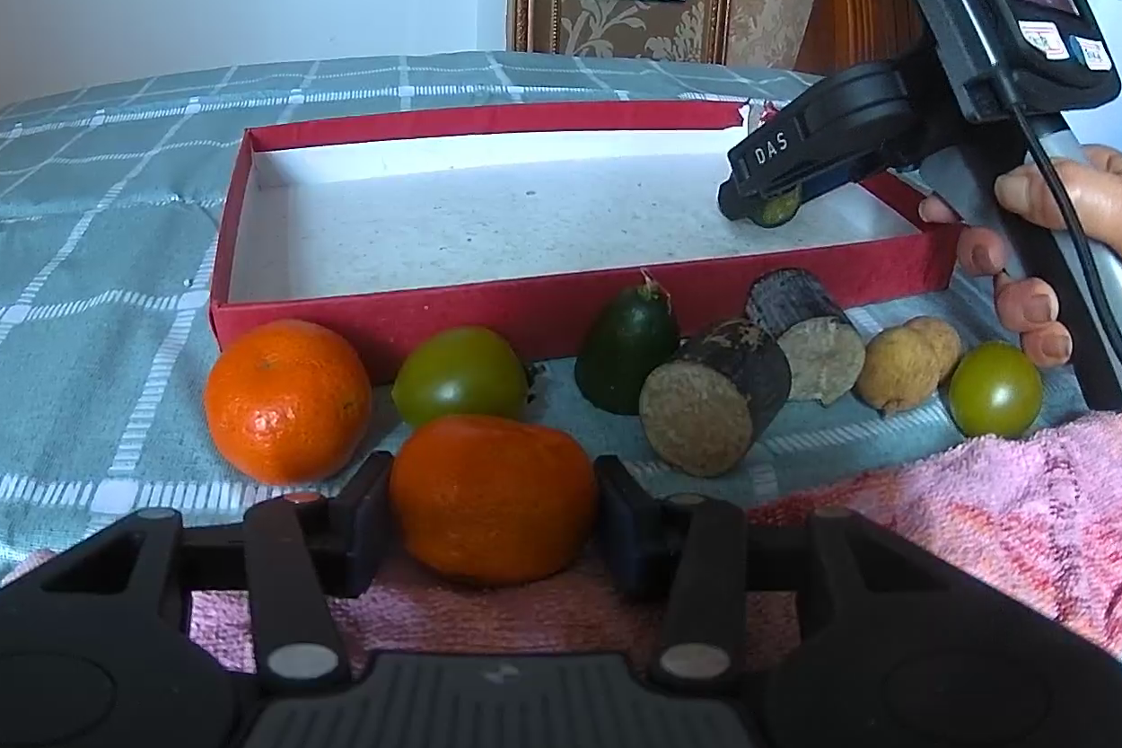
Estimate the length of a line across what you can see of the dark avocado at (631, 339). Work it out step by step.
True size ~ 4.0 cm
Edge pixels: (592, 404), (663, 290)
Size in the image = sqrt((663 - 592)**2 + (404 - 290)**2) = 134 px
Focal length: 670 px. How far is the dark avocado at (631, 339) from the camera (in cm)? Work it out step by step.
Distance = focal length * true size / size in the image = 670 * 4.0 / 134 = 20.0 cm
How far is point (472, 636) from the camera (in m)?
0.115
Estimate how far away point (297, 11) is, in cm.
83.2
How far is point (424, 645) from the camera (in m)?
0.112
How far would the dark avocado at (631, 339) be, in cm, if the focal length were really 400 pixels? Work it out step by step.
Distance = focal length * true size / size in the image = 400 * 4.0 / 134 = 11.9 cm
